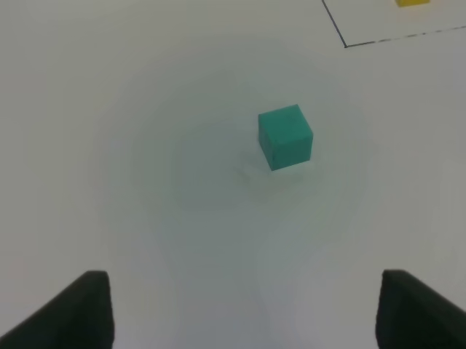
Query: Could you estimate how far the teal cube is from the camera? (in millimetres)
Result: 392 mm
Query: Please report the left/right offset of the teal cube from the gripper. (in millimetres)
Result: 42 mm right
